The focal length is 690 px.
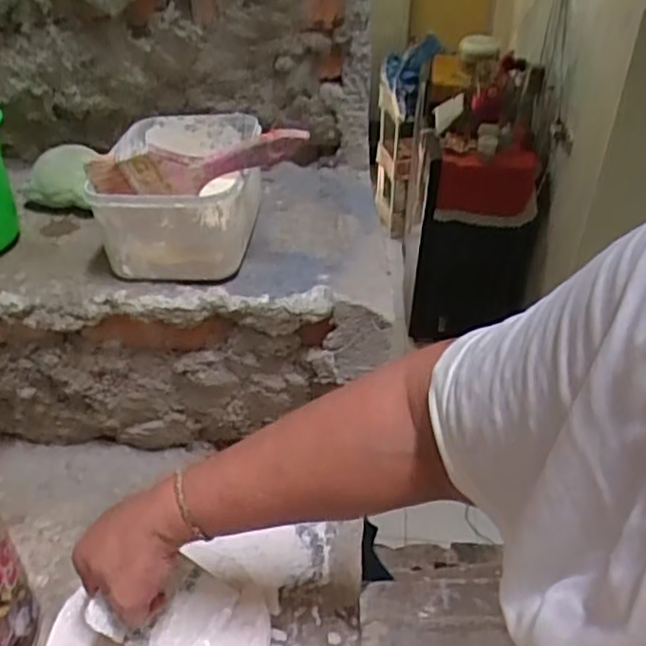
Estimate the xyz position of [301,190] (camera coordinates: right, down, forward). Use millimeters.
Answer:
(-23, -141, 731)

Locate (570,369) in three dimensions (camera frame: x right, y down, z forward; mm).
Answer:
(100, 19, 278)

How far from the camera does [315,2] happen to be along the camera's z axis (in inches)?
25.91

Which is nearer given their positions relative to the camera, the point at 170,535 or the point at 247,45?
the point at 170,535

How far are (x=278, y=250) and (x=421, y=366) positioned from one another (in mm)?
267

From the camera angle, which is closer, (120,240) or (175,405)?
(120,240)

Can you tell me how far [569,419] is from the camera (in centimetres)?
26.3

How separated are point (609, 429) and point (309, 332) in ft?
1.23

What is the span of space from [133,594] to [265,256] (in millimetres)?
308

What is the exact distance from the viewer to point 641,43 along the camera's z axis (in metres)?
2.02

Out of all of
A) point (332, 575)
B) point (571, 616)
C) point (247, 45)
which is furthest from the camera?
point (247, 45)

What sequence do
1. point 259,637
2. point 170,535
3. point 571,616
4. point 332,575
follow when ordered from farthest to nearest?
1. point 332,575
2. point 259,637
3. point 170,535
4. point 571,616

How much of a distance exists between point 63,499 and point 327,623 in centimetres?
28.3

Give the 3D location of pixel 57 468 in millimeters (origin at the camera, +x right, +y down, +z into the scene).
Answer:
(-265, 146, 685)

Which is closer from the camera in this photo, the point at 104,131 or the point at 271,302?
the point at 271,302

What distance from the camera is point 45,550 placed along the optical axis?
24.55 inches

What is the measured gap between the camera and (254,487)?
0.43 metres

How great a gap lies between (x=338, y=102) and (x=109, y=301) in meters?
0.33

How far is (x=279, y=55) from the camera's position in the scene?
0.69m

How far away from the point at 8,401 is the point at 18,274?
0.13 m

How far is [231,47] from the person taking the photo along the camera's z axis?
26.46 inches

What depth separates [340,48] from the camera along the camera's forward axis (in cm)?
69.9

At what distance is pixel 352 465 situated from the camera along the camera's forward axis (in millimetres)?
415
